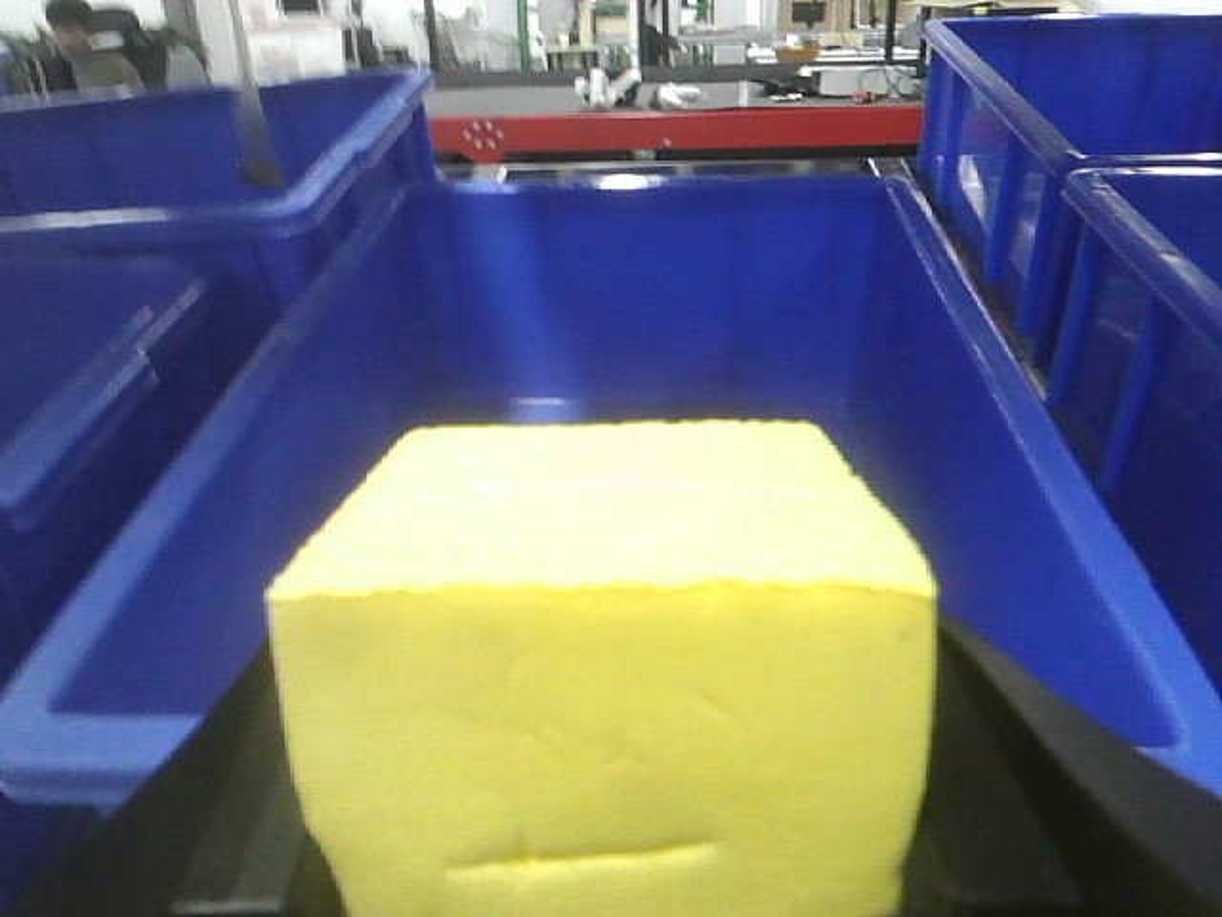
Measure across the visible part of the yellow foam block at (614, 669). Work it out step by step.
True span ≈ 5.2 cm
Edges: (277, 669), (930, 669)
Span in pixels = 930 - 277 = 653 px
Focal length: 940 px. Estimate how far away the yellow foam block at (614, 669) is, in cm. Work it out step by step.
Distance = focal length × true span / span in pixels = 940 × 5.2 / 653 = 7.5 cm
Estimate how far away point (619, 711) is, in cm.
7.6
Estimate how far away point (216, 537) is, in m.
0.382
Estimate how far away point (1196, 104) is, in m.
1.045
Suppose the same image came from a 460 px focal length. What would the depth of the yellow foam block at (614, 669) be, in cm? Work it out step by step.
Distance = focal length × true span / span in pixels = 460 × 5.2 / 653 = 3.7 cm
